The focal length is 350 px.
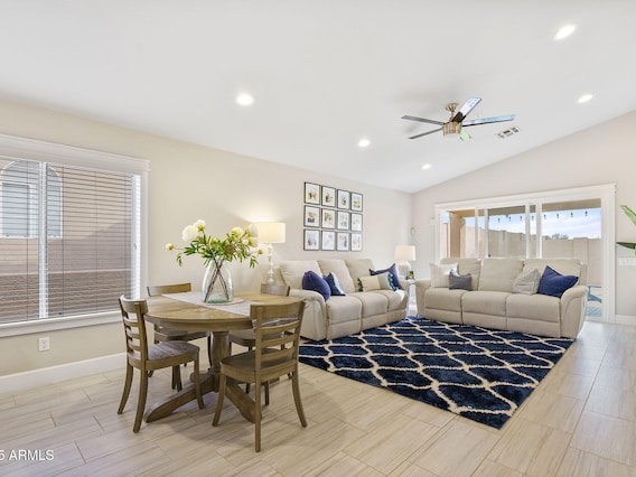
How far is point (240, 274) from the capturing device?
4.62 m

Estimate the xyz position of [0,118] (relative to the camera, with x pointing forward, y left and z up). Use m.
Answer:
(3.01, 2.62, 1.00)

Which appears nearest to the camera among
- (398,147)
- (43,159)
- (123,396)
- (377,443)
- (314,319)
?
(377,443)

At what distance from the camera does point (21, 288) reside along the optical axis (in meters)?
3.11

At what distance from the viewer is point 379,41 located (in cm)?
290

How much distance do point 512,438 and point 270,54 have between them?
128 inches

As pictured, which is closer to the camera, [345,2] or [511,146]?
[345,2]

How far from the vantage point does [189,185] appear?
4.16 metres

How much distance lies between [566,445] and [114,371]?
372 cm

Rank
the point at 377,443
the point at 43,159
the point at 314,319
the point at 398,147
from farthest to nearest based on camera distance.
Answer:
the point at 398,147, the point at 314,319, the point at 43,159, the point at 377,443

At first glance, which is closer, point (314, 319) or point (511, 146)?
point (314, 319)

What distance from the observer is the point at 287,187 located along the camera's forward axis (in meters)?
5.30

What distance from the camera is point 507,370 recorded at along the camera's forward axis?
3234mm

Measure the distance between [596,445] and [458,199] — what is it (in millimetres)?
5619

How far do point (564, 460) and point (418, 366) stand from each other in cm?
154

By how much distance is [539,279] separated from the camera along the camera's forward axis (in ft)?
16.1

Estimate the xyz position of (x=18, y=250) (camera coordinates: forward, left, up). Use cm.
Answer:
(309, 255, -10)

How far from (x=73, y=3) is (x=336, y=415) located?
3119mm

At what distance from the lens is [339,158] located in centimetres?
536

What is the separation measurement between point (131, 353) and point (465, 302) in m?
4.41

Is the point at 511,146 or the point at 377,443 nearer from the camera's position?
the point at 377,443

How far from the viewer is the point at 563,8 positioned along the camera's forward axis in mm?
2783

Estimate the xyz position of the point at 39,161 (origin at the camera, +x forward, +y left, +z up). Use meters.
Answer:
(3.18, 2.44, 0.68)
